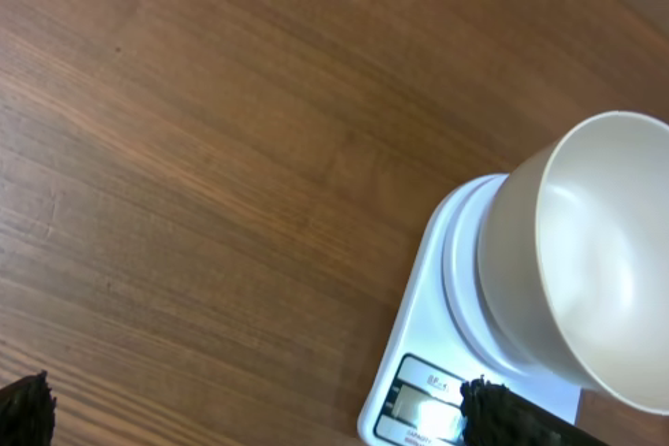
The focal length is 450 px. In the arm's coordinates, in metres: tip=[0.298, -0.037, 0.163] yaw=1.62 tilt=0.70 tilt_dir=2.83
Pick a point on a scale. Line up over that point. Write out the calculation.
Scale: pixel (449, 349)
Where the gripper would land: (182, 359)
Error right in the image ~ 0.168 m
Error up in the image ~ 0.005 m
Image right, in the arm's axes = (cos(yaw), sin(yaw)) = (cos(1.62), sin(1.62)) = (-0.049, 0.999)
Image up, in the arm's axes = (-sin(yaw), cos(yaw)) = (-0.999, -0.049)
Move = error right * image right + error up * image up = 0.168 * (-0.049, 0.999) + 0.005 * (-0.999, -0.049) = (-0.013, 0.168) m
Goal = tip + move = (0.298, -0.037) + (-0.013, 0.168) = (0.285, 0.131) m
Length of the move = sqrt((-0.013)**2 + 0.168**2) = 0.169 m
Lined up before the move (within 0.02 m)? 0.169 >= 0.02, so no
